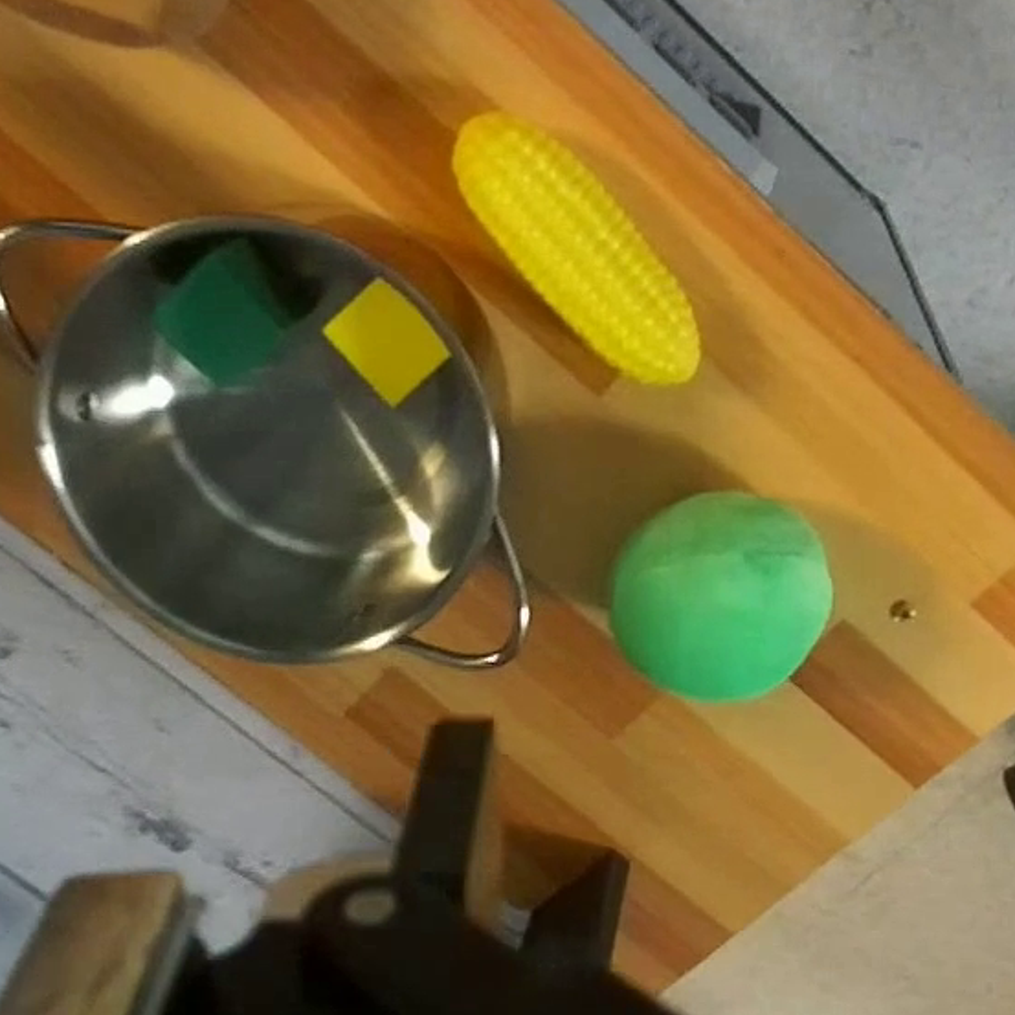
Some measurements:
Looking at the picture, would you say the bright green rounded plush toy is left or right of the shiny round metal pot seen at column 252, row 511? right
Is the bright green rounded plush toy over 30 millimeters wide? Yes.
